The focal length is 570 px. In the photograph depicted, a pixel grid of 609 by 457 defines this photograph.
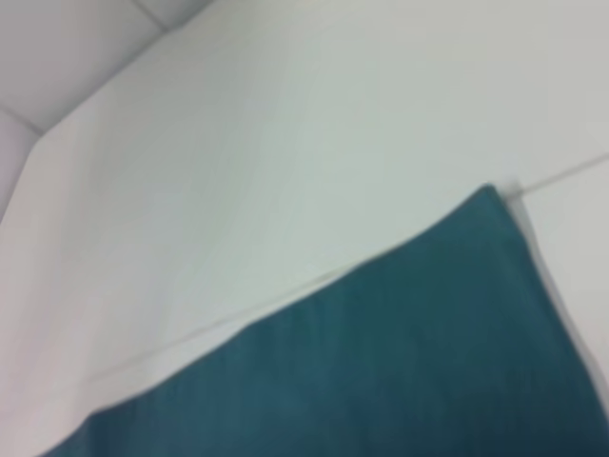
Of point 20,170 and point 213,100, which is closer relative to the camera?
point 213,100

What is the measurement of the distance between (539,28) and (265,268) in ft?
0.900

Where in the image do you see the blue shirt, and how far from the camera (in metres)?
[409,362], 0.343 metres

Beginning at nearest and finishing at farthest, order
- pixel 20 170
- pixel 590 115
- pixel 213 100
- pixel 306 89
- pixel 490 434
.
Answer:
pixel 490 434 < pixel 590 115 < pixel 306 89 < pixel 213 100 < pixel 20 170

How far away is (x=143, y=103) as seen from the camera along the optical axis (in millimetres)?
859

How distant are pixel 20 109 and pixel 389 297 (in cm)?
95.5

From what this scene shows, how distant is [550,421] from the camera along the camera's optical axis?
279 mm

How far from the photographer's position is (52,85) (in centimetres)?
103.4

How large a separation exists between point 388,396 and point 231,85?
0.471m

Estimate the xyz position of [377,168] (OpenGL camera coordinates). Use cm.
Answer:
(5.3, 4.9, -45.2)

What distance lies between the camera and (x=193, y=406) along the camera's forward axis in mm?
450

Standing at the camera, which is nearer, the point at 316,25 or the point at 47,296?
the point at 316,25

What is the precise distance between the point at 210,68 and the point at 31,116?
513mm

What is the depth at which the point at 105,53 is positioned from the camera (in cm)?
97.8

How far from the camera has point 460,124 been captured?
419mm

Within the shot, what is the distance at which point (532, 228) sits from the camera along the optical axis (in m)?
0.339

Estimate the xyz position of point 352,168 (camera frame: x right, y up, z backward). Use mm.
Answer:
(35, 51, -471)

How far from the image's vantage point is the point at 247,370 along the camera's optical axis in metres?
0.430
